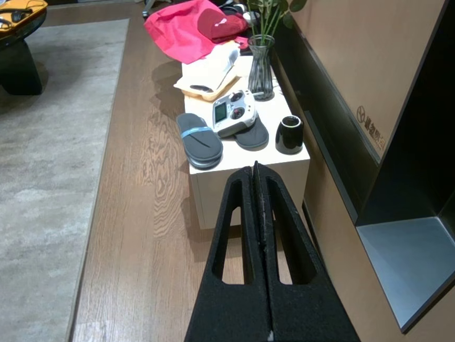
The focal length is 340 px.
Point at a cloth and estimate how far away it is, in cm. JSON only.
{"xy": [221, 27], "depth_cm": 161.8}
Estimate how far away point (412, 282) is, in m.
0.790
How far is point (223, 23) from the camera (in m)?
1.621
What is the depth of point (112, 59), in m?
2.443
